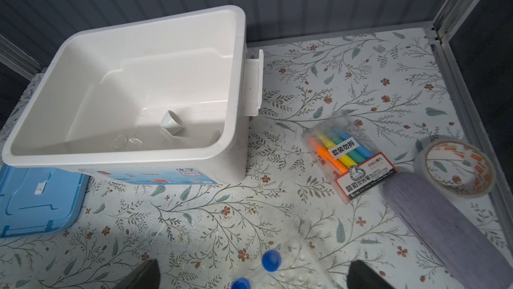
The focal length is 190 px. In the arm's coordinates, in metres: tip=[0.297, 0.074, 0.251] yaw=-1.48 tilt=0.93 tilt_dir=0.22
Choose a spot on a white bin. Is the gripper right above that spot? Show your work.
White bin: pixel (121, 158)
Spot straight below the gripper: (267, 266)
Error right in the image ≈ -0.160 m
Error up in the image ≈ 0.103 m
Image right, in the arm's axes = (cos(yaw), sin(yaw)) = (cos(-1.48), sin(-1.48)) = (0.091, -0.996)
Image up, in the arm's axes = (-sin(yaw), cos(yaw)) = (0.996, 0.091)
Move = error right · image right + error up · image up = -0.160 · (0.091, -0.996) + 0.103 · (0.996, 0.091) = (0.088, 0.169) m
Goal = tip + move = (0.297, 0.074) + (0.088, 0.169) = (0.385, 0.243) m
Distance to move = √(0.088² + 0.169²) = 0.191 m
Lined up (within 0.02 m)? 0.191 ≥ 0.02, so no
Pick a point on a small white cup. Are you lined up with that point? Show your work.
Small white cup: pixel (172, 121)
Spot straight below the gripper: (267, 266)
Error right in the image ≈ -0.204 m
Error up in the image ≈ 0.254 m
Image right, in the arm's axes = (cos(yaw), sin(yaw)) = (cos(-1.48), sin(-1.48)) = (0.091, -0.996)
Image up, in the arm's axes = (-sin(yaw), cos(yaw)) = (0.996, 0.091)
Move = error right · image right + error up · image up = -0.204 · (0.091, -0.996) + 0.254 · (0.996, 0.091) = (0.234, 0.226) m
Goal = tip + move = (0.297, 0.074) + (0.234, 0.226) = (0.531, 0.300) m
Distance to move = √(0.234² + 0.226²) = 0.325 m
Lined up (within 0.02 m)? 0.325 ≥ 0.02, so no
